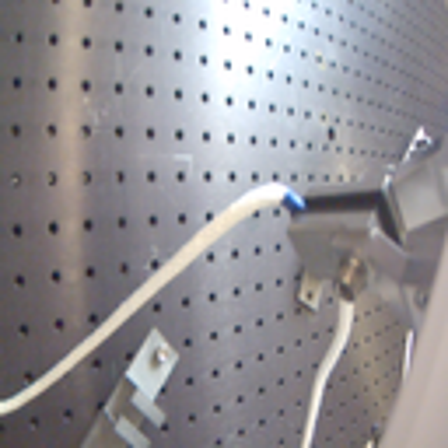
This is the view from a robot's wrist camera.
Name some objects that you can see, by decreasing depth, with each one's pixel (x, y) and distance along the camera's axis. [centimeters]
1. metal bracket: [313, 285], 37.2 cm
2. metal bracket: [131, 404], 23.8 cm

